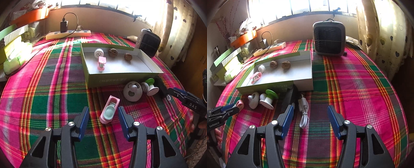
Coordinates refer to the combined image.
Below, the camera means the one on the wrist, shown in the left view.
1. When you look at this picture and think about how far things are from the camera, which would you say is nearer, the shallow green box located at x=116, y=80 or the charger located at x=64, y=26?
the shallow green box
2. Camera-to-spot at x=118, y=124 range? Use cm.
about 11.8 cm
3. Compute the norm of the vector from the charger located at x=64, y=26 to the shallow green box located at x=116, y=80. Use cm.
about 40.7 cm
4. please estimate depth for the green-and-white spool located at x=150, y=86
Use cm.
about 16.7 cm
5. How far off is the spot at x=102, y=66 from whoever took this picture? Use cm.
about 18.4 cm
6. which of the white cap located at x=98, y=52 and the white round toy located at x=131, y=92 does the camera see from farther away
the white cap
7. i need the depth for the spot at x=59, y=75
Use cm.
about 16.2 cm
8. In this picture, how far from the camera is the spot at x=112, y=32? Use cm.
about 54.6 cm
